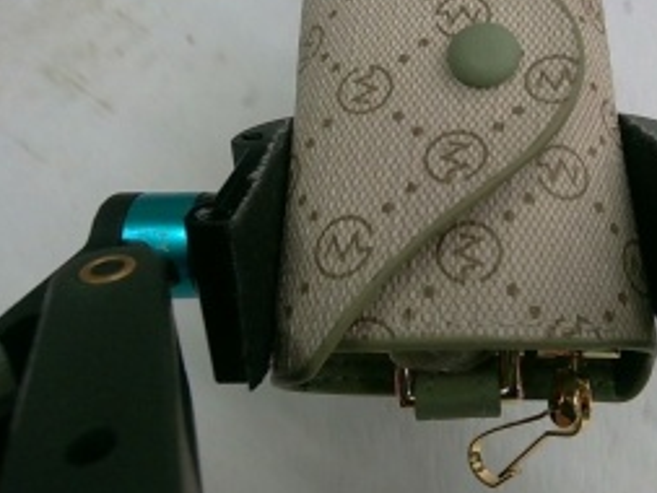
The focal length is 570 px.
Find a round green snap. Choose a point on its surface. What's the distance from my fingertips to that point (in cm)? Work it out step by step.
Where the fingertips would meet: pixel (456, 221), depth ≈ 11.2 cm
Round green snap: pixel (484, 50), depth ≈ 8.7 cm
Ahead = object depth - fingertip depth = 8.7 - 11.2 = -2.5 cm
Right of the fingertips ≈ 0.2 cm
Down from the fingertips ≈ -2.8 cm
Total distance = sqrt(ahead^2 + right^2 + down^2) = sqrt((-2.5)^2 + 0.2^2 + (-2.8)^2) = 3.8 cm
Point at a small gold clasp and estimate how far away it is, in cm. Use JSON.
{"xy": [567, 411], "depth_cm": 8.4}
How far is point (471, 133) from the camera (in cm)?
8.6
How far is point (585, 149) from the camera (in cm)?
8.9
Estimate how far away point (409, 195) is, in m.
0.084
